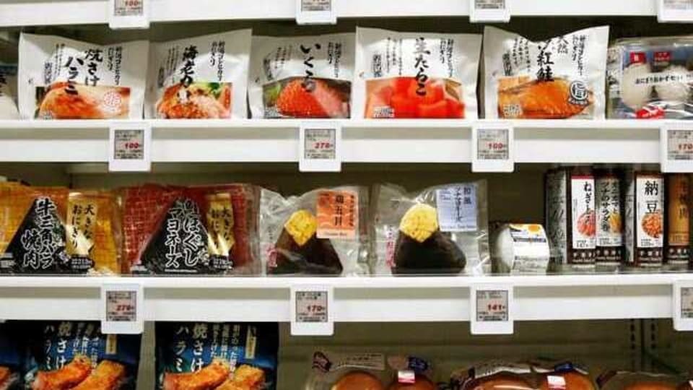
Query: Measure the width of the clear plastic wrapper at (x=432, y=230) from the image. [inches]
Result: I'd put it at 4.9 inches.
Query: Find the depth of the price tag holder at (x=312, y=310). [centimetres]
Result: It's about 103.8 centimetres away.
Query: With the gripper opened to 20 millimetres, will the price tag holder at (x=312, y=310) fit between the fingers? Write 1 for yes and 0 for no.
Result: 0
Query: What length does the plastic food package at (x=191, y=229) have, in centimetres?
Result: close to 14.4 centimetres
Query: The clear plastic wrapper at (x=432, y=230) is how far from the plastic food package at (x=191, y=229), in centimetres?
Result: That's roughly 26.0 centimetres.
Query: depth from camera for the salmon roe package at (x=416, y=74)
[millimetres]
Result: 1104 millimetres.
